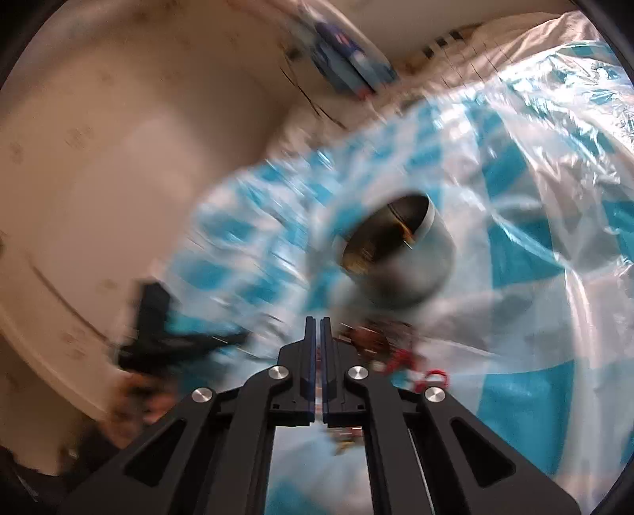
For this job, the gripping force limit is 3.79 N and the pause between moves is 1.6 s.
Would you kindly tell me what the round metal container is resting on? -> The metal container is on the blue-and-white checked plastic sheet.
How far is it from pixel x=252, y=231 over to the point at x=349, y=60? -> about 71.7 cm
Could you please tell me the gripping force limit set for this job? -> The gripping force limit is 3.79 N.
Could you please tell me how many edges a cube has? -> A cube has 12 edges.
Relative to the camera, is pixel x=399, y=275 nearer than the point at x=349, y=60? -> yes
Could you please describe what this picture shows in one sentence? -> A dark two-fingered gripper reaches over a shiny blue-and-white checked plastic sheet holding a metal cup and some small reddish items, with another dark device blurred at the left.
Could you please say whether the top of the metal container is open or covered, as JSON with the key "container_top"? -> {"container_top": "open"}
